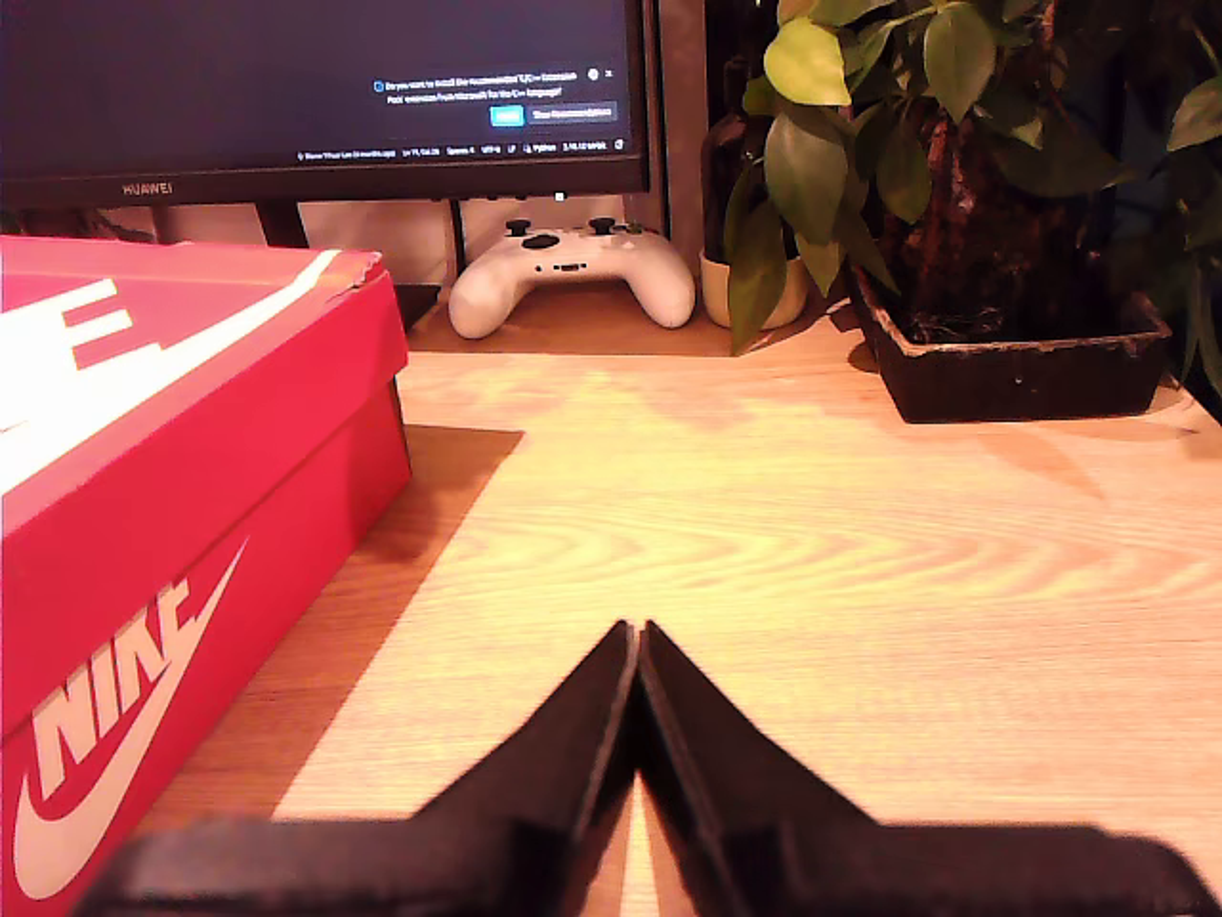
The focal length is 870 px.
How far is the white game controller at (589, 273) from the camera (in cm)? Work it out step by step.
Physical size ~ 14.6 cm
Edge pixels: (457, 280), (686, 269)
Apparent size = sqrt((686 - 457)**2 + (280 - 269)**2) = 229 px
Depth = focal length * physical size / apparent size = 870 * 14.6 / 229 = 55.5 cm
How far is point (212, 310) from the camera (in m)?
0.326
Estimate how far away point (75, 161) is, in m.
0.477
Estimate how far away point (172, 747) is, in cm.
27.6
